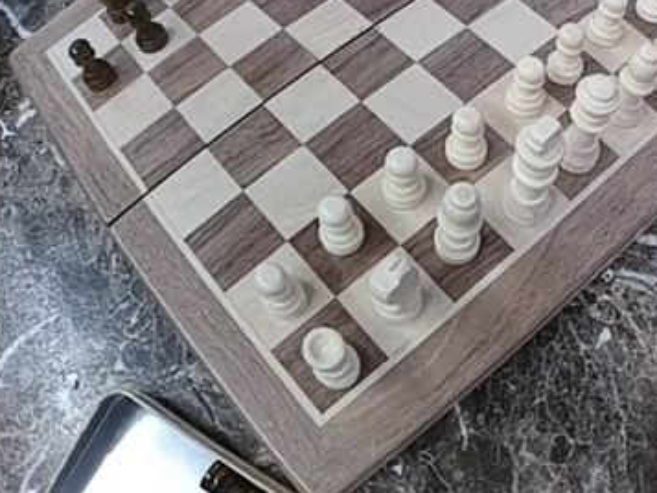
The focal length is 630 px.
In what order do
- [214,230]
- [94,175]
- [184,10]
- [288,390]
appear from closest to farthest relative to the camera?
[288,390], [214,230], [94,175], [184,10]

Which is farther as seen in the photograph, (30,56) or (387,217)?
(30,56)

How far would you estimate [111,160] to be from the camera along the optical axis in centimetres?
26.8

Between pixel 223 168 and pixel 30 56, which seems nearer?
pixel 223 168

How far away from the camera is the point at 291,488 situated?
0.228 metres

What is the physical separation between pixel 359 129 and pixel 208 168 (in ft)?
0.210

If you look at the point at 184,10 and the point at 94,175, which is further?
the point at 184,10

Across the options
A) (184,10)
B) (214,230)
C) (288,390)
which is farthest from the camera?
(184,10)

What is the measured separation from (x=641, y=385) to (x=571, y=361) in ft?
0.100

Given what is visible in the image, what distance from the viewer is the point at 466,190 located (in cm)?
19.1

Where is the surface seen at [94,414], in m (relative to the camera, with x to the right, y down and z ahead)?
(-0.096, 0.067, 0.240)

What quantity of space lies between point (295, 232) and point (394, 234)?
0.124 ft

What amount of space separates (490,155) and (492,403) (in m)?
0.097

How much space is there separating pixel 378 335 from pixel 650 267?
0.393 feet

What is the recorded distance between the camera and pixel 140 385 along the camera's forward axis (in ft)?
0.833

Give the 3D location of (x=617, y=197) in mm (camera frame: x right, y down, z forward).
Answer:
(111, -20, 227)

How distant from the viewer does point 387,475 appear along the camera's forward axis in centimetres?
22.6

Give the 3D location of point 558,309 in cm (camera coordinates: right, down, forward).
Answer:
(8.4, 2.3, 22.1)

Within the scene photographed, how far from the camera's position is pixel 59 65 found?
299 mm

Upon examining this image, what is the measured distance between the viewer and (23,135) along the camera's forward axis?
1.045 feet

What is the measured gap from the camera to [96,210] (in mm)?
285

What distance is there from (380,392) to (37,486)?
0.159 meters

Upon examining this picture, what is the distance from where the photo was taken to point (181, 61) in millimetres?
284
